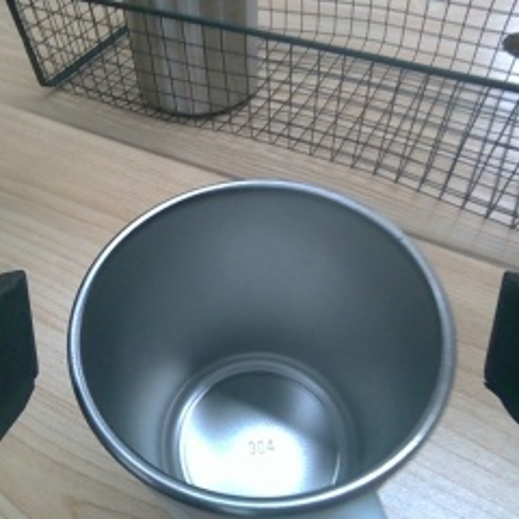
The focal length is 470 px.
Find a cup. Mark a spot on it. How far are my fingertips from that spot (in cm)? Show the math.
Where the fingertips would meet: pixel (254, 286), depth ≈ 11.2 cm
Cup: pixel (260, 327), depth ≈ 16.1 cm
Forward = object depth − fingertip depth = 16.1 − 11.2 = 4.9 cm
Right of the fingertips ≈ 0.6 cm
Down from the fingertips ≈ 1.7 cm
Distance = √(forward² + right² + down²) = √(4.9² + 0.6² + 1.7²) = 5.2 cm
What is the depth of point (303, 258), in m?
0.141
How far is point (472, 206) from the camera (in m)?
0.258
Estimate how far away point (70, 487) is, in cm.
18.3
